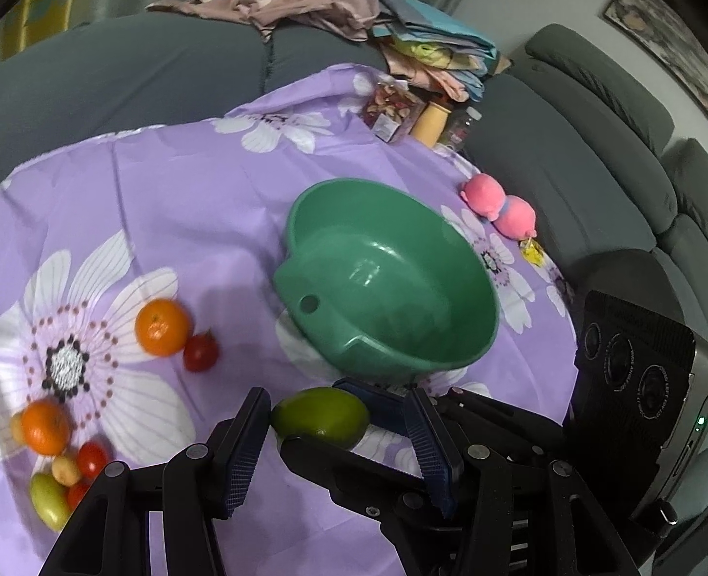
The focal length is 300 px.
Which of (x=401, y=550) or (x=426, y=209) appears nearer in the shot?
(x=401, y=550)

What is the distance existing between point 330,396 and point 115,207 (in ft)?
1.023

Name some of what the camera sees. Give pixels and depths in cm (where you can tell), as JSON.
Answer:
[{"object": "small yellowish fruit", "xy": [66, 470]}, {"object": "yellow-green fruit", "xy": [49, 500]}, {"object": "purple flowered cloth", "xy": [170, 201], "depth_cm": 28.9}]

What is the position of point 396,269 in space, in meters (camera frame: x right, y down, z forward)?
(0.050, -0.022, 0.352)

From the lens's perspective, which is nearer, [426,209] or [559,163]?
[426,209]

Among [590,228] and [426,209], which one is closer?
[426,209]

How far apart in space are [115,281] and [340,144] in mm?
397

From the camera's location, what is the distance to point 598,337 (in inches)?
4.04

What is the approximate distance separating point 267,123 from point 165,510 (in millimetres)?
538

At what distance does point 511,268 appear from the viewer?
0.519 metres

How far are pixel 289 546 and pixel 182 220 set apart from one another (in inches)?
12.38

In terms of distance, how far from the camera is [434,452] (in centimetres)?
7.9

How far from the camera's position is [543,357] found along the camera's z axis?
1.328 feet

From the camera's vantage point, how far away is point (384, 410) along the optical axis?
0.131 meters

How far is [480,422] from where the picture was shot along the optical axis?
0.127 m

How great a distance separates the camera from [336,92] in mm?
515

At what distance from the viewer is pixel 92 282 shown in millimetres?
182

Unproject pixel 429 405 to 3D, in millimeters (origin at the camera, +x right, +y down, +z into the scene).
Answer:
(28, 42, 102)
